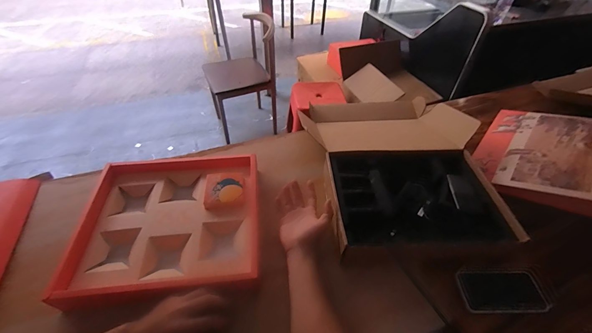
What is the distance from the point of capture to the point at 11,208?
0.627m

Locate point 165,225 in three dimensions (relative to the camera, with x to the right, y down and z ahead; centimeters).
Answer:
(-27.9, 12.6, 59.6)

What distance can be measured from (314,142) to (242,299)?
463 millimetres

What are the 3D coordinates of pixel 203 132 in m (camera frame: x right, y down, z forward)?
(-0.703, -0.260, 2.125)

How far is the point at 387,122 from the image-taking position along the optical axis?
38.84 inches

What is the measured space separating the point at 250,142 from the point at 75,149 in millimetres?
1814

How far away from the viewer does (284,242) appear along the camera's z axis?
57.8 cm

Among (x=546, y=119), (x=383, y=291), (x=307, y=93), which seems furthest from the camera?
(x=307, y=93)

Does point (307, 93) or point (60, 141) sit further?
point (60, 141)

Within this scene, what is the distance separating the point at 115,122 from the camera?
2185 millimetres

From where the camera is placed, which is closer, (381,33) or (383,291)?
(383,291)

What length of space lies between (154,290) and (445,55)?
2124 mm

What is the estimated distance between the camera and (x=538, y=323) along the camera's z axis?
0.510 metres

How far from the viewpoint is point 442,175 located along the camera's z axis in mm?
675

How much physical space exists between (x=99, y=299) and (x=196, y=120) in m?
1.888

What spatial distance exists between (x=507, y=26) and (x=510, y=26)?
1.4cm

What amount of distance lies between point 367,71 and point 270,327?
5.116ft

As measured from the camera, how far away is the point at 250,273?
1.659 ft

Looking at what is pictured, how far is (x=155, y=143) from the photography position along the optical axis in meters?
2.056

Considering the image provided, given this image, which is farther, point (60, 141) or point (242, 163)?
point (60, 141)

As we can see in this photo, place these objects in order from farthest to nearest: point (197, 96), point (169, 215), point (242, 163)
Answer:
point (197, 96), point (242, 163), point (169, 215)

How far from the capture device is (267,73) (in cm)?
177.7

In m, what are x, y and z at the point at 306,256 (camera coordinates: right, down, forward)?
(0.020, 0.172, 0.535)
